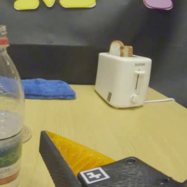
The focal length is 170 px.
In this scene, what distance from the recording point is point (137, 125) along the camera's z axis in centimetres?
43.8

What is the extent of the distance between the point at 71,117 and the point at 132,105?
0.209 m

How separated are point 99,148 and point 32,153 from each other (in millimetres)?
125

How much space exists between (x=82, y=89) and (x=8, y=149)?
548 mm

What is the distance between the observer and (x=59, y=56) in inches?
27.61

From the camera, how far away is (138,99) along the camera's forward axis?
0.543 m

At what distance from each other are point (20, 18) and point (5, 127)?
0.674 m

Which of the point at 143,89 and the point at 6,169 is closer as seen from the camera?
the point at 6,169

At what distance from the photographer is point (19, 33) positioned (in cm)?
64.9

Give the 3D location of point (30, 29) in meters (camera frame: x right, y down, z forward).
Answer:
(-0.247, -0.303, 0.652)

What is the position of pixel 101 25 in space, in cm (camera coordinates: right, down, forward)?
(5.2, -29.8, 67.5)

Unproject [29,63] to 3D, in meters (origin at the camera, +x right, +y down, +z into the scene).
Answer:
(-0.267, -0.147, 0.694)

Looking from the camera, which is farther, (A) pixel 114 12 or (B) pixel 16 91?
(A) pixel 114 12

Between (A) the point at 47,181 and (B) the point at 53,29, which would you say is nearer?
(A) the point at 47,181

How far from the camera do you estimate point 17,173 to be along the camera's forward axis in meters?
0.176

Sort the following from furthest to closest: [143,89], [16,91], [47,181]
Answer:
[143,89] → [47,181] → [16,91]

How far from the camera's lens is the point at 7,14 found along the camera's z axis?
620mm

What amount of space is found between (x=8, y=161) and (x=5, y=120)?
0.189 ft

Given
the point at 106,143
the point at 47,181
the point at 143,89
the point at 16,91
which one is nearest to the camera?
the point at 16,91

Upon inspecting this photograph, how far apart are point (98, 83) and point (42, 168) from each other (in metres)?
0.474

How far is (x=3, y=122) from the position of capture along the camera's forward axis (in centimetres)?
13.1

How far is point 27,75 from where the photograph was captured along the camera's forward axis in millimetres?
711

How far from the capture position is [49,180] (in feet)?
0.720
